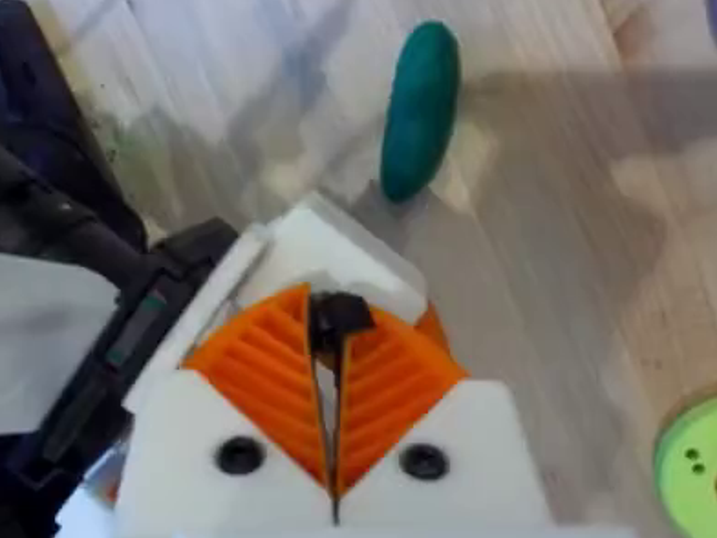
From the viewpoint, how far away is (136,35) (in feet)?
1.262

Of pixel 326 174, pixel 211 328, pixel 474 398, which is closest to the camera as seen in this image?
pixel 474 398

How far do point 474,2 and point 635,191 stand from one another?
0.126 metres

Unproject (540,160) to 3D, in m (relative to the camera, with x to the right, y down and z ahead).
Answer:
(0.094, -0.057, 0.356)

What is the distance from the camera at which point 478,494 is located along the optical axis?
120 millimetres

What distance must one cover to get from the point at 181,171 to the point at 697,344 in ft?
0.995

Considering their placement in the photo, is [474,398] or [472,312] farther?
[472,312]

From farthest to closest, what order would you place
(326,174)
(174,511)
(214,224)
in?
(326,174)
(214,224)
(174,511)

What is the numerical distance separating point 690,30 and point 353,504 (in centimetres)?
30.7

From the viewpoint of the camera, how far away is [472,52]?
0.351m

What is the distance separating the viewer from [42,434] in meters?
0.212

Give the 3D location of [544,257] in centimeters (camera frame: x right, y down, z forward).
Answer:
(9.9, -0.6, 36.7)

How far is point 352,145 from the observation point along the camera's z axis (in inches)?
14.72

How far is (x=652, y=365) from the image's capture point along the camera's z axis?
36.9 cm

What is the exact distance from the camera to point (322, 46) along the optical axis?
36.5 centimetres

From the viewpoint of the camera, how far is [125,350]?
204 millimetres

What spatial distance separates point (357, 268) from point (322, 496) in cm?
9.4

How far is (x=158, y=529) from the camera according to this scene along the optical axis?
0.358 ft

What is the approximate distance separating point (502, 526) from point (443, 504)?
11 mm

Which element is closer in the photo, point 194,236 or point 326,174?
point 194,236

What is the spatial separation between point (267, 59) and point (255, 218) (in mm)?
91

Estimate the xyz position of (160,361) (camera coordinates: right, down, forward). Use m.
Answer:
(-0.062, 0.029, 0.204)

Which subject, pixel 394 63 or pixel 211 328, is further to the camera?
pixel 394 63
